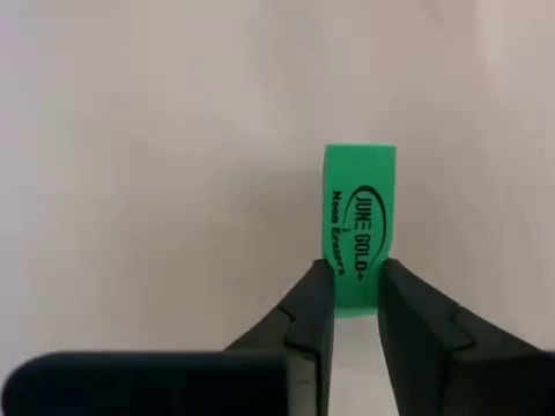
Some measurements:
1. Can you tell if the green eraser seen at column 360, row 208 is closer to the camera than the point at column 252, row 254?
Yes
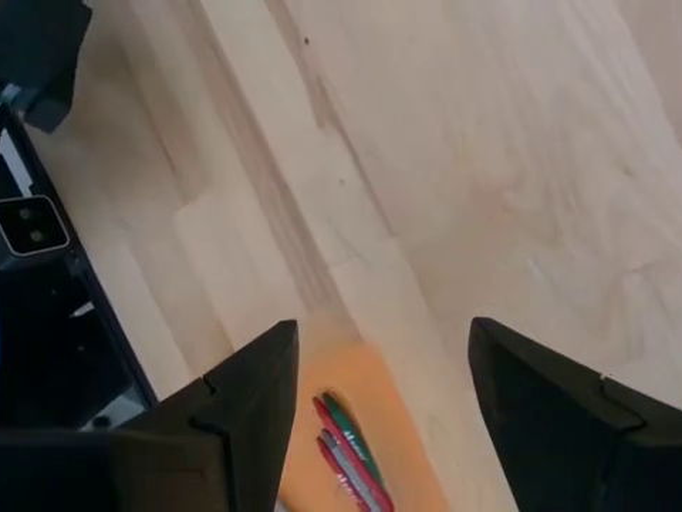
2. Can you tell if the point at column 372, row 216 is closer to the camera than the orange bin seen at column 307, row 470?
Yes
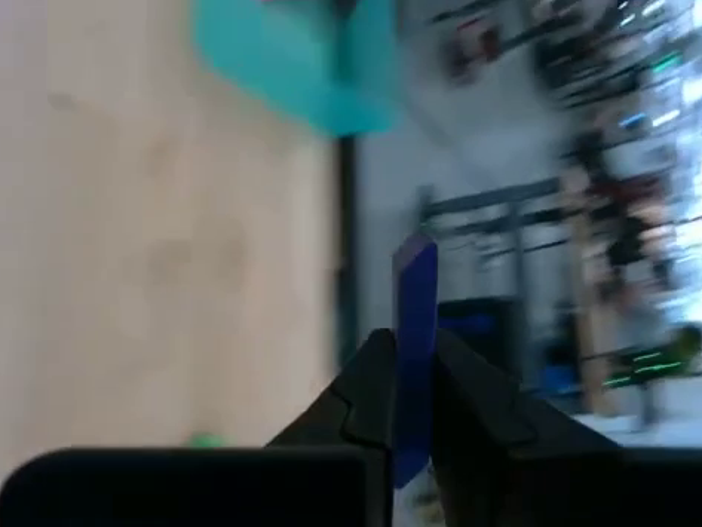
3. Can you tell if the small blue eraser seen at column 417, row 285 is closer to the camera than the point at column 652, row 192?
Yes
